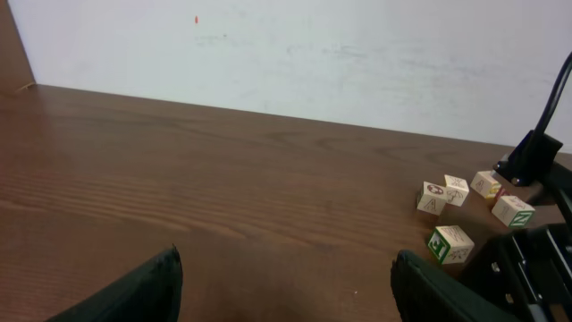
The point at column 180, row 143 has a depth from the camera of 18.7 in.
From the point at column 99, row 265 to the point at column 69, row 243 it is 1.9 in.
Judging by eye, the point at column 539, row 55 is 20.5 in from the camera.
The image puts the point at column 273, row 148 at a depth of 19.5 in.
From where the picture was taken, the point at column 236, row 192 is about 15.2 in away.
In the comparison between the point at column 498, row 88 and the point at column 69, row 243, the closer to the camera is the point at column 69, row 243.
Relative to the camera, the point at column 99, row 265 sits at a depth of 10.7 in.
The Euclidean distance from the point at column 498, row 88 to the point at column 539, row 55 measures 3.1 in.
